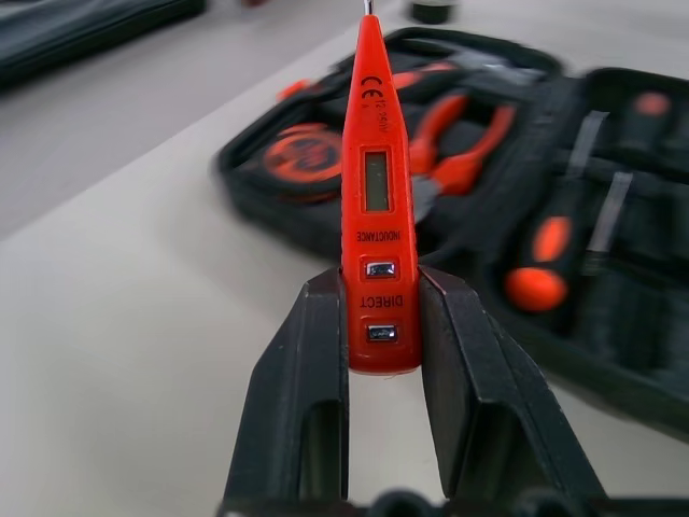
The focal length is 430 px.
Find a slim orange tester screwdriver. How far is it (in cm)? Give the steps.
Pixel: (371, 183)
Endpoints: (341, 189), (410, 185)
Apparent size = sqrt((410 - 341)**2 + (189 - 185)**2) = 69 px
Actual size ~ 1.6 cm
Distance from the camera = focal length * actual size / apparent size = 430 * 1.6 / 69 = 10.0 cm
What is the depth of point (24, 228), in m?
0.224
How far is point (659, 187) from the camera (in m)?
0.211
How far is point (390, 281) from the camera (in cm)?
9.0
